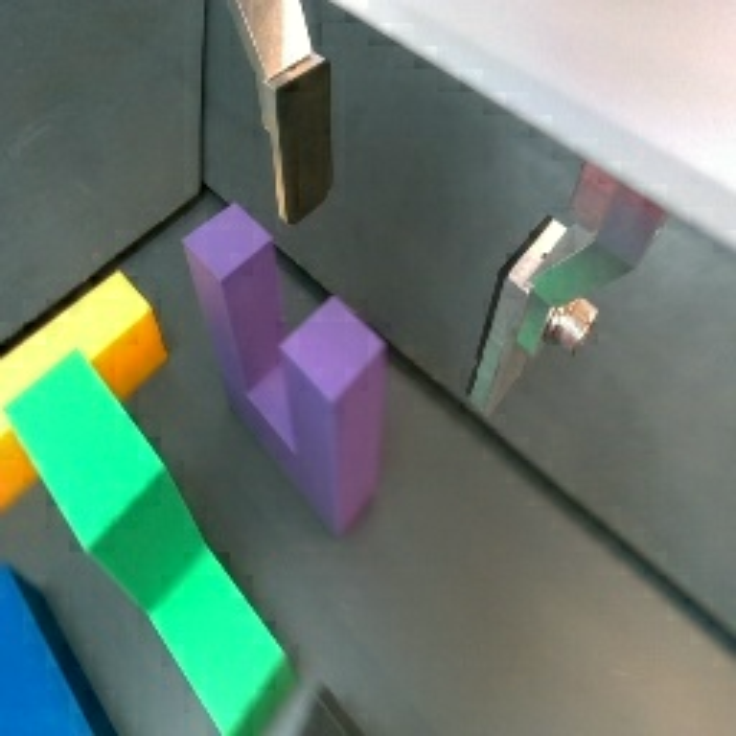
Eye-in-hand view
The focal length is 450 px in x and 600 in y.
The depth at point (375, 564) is 0.242m.
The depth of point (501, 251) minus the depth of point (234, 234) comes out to 0.058m.
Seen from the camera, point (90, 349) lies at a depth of 0.259m.
